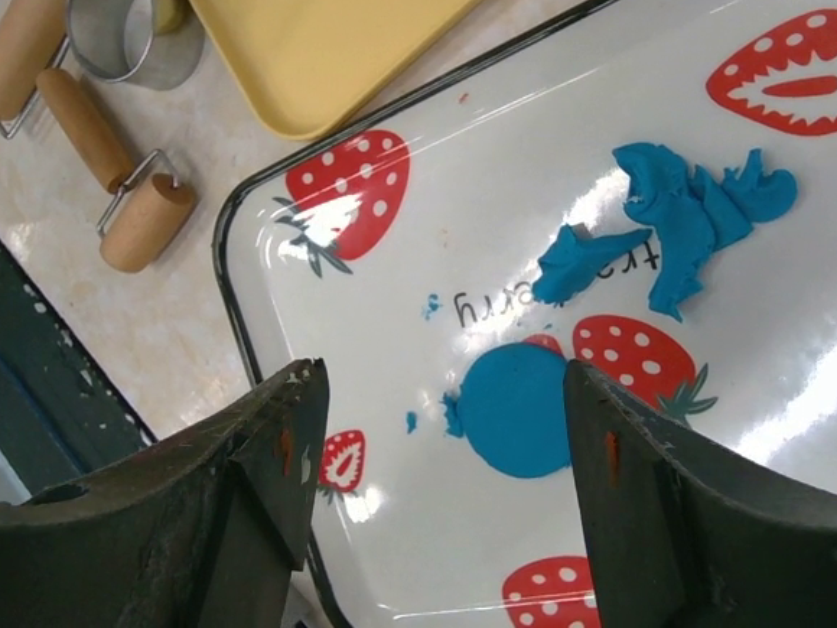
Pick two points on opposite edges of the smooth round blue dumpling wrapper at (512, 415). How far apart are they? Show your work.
Real size: about 6.3 cm
Edges: (508, 344), (516, 476)
Apparent size = sqrt((516 - 508)^2 + (476 - 344)^2) = 132 px
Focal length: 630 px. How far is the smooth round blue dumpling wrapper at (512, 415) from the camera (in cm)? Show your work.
Depth = focal length * real size / apparent size = 630 * 6.3 / 132 = 30.1 cm
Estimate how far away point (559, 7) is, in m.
0.272
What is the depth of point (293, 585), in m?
0.360
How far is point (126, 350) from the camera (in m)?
0.402
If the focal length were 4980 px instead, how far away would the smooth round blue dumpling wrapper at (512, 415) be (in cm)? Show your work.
Depth = focal length * real size / apparent size = 4980 * 6.3 / 132 = 237.7 cm
